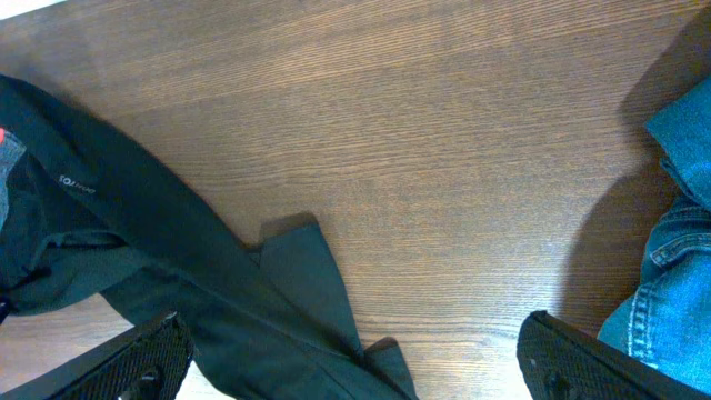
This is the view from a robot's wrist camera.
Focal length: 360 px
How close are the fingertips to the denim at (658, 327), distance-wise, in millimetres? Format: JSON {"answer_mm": 271}
